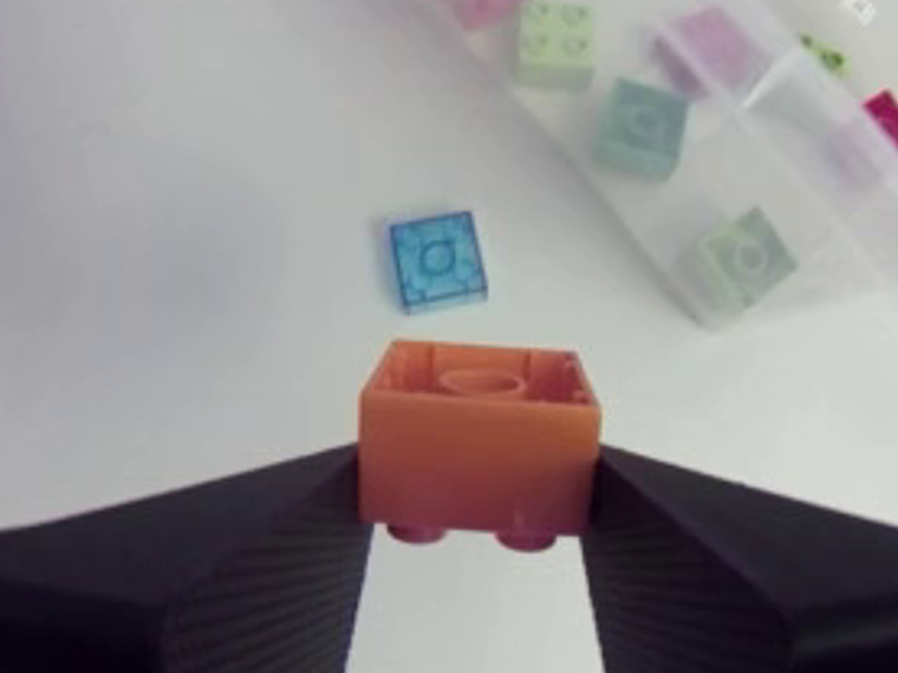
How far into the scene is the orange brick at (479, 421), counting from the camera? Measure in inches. 3 in
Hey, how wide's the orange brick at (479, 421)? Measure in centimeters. 3 cm
